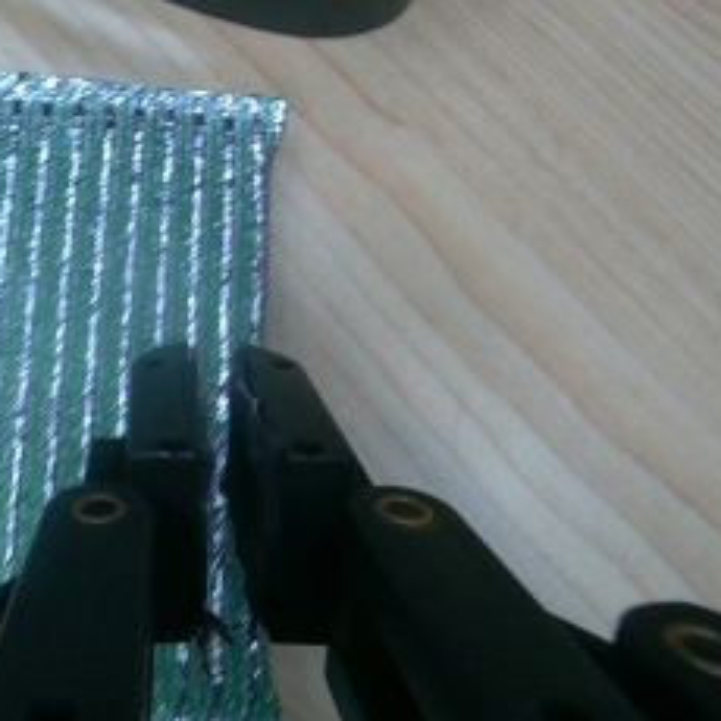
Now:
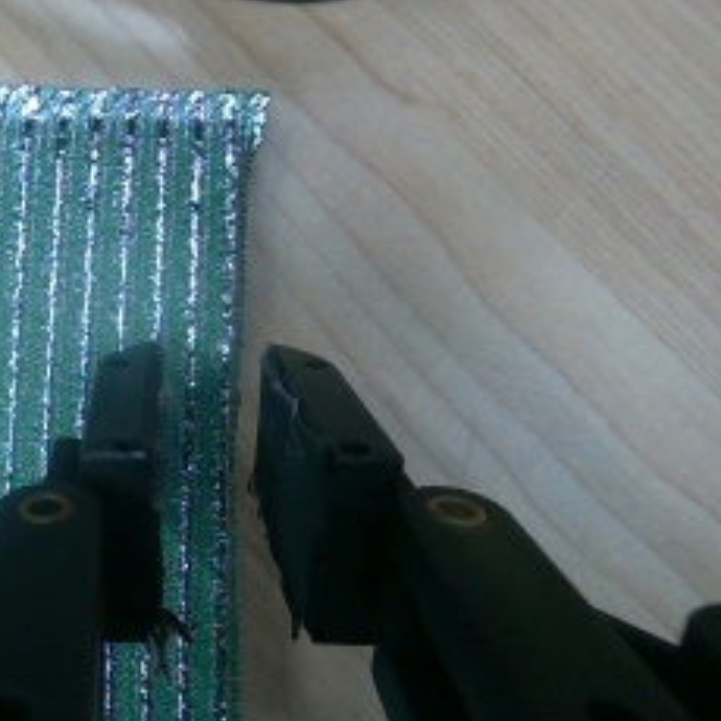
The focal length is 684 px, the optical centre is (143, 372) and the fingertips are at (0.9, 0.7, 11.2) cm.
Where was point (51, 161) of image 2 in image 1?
[100, 138]
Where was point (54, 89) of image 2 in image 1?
[102, 81]
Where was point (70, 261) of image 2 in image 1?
[117, 223]
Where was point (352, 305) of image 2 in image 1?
[353, 289]
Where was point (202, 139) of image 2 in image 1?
[232, 129]
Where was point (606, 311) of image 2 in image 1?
[564, 305]
